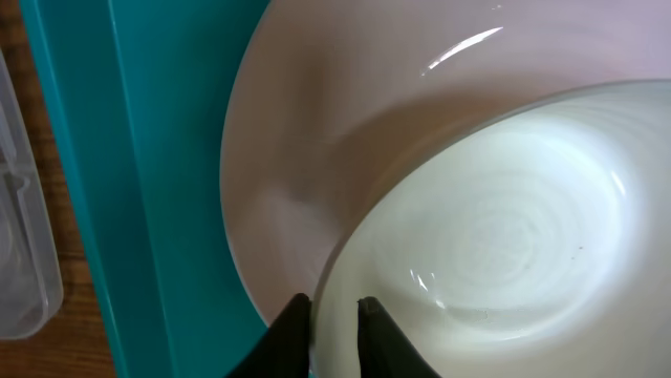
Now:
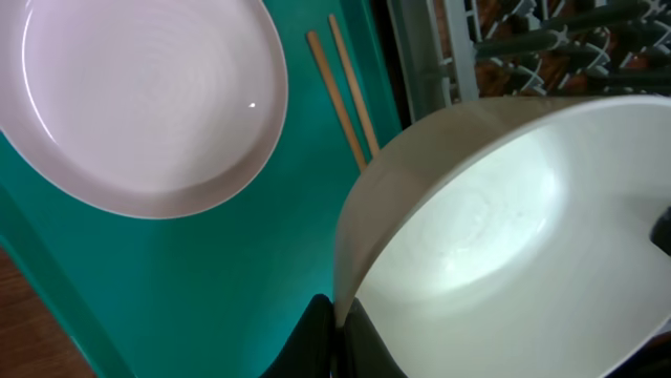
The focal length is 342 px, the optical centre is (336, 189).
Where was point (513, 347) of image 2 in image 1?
out of view
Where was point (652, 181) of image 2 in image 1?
out of view
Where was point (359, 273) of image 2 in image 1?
on the gripper
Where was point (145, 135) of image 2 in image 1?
[428, 262]
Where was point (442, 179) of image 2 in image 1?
moved
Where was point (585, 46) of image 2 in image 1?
out of view
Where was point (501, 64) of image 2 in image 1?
out of view
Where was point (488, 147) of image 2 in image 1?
moved
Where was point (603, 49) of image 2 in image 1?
out of view
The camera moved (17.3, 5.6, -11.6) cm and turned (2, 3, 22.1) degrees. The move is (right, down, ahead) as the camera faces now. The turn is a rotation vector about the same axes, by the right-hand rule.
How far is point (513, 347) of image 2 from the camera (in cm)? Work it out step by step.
Match in image 1: out of view, so can't triangulate
Depth by eye ≈ 13.6 cm
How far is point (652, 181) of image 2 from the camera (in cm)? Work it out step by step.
Match in image 1: out of view, so can't triangulate
Depth by eye ≈ 10.4 cm
